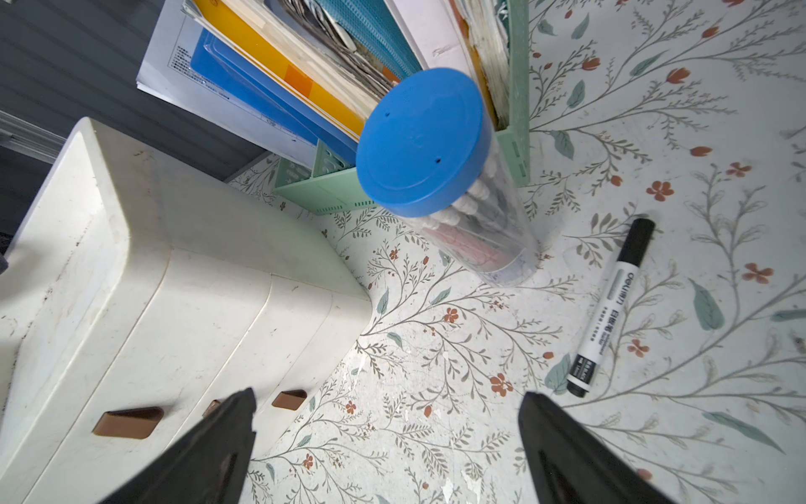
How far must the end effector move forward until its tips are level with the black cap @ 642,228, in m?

0.150

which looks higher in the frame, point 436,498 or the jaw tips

the jaw tips

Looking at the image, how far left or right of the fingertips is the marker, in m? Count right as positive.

0.172

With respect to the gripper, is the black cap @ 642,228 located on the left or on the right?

right

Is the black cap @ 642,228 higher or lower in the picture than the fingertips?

higher

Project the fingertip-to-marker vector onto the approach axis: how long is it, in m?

0.118

